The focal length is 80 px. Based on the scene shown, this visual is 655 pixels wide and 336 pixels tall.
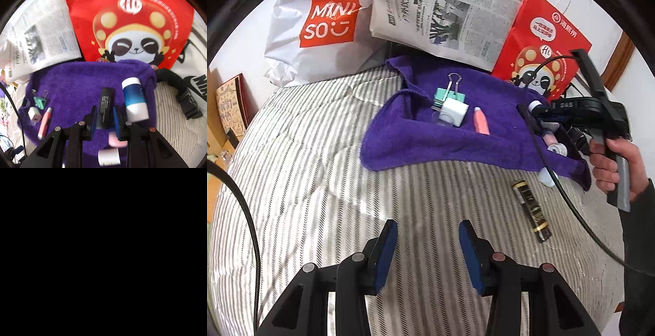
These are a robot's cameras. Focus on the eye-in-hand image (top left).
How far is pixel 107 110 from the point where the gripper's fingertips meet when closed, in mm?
7

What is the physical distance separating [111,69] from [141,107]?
95mm

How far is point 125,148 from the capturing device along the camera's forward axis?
0.11 m

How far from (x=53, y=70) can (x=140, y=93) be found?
0.711 feet

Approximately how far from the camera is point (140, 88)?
126 mm

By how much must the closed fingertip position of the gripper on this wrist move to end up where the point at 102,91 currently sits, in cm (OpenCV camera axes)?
(-0.6, -3.0, 2.5)

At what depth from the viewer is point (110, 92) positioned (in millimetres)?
151

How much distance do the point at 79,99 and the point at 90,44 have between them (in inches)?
4.55

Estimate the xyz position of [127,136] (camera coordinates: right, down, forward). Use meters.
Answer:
(0.021, 0.047, 0.065)

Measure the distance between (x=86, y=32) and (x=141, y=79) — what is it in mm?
139

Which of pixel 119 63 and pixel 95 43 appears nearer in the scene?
pixel 95 43

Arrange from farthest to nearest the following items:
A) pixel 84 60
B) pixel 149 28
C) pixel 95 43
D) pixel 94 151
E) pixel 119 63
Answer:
pixel 84 60
pixel 119 63
pixel 95 43
pixel 94 151
pixel 149 28

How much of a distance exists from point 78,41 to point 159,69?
19.4 cm

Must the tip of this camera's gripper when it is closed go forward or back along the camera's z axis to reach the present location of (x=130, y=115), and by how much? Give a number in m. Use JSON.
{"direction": "back", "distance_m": 0.018}

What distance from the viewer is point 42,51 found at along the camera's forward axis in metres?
0.14

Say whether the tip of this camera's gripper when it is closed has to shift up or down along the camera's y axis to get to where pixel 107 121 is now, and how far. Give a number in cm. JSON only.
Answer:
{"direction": "down", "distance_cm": 1.9}

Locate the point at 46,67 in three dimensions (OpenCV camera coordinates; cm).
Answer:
(-16.2, -5.8, 17.0)

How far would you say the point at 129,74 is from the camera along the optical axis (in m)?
0.16

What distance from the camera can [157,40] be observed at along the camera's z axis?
0.10 m

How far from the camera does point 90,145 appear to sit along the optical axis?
0.12 meters

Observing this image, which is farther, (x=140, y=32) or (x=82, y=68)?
(x=82, y=68)

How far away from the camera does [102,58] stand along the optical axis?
0.532ft

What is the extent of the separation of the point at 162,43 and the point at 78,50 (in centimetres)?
17.5

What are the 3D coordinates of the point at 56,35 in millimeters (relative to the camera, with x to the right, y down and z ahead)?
(-102, -111, 117)

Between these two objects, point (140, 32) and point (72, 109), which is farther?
point (72, 109)

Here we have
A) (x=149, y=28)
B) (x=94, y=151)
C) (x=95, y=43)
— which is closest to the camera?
(x=149, y=28)

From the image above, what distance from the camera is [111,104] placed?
0.14 m
